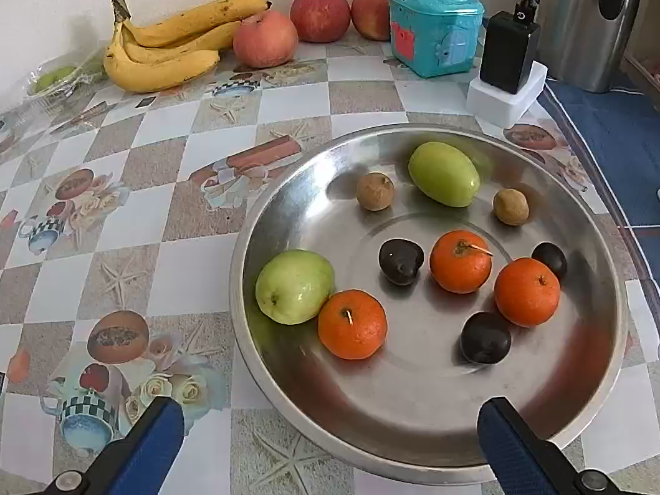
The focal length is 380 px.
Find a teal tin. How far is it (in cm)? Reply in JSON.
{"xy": [435, 22], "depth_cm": 27.5}
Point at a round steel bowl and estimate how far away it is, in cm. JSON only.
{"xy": [400, 413], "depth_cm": 19.2}
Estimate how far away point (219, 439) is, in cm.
19.4
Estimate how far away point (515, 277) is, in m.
0.19
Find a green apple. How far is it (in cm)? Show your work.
Position in the image: (293, 287)
Edges: (270, 318), (316, 253)
Apparent size = √((316 - 270)² + (318 - 253)²) = 80 px
True size ≈ 4.3 cm
Distance = focal length × true size / apparent size = 380 × 4.3 / 80 = 20.4 cm
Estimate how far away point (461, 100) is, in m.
0.32
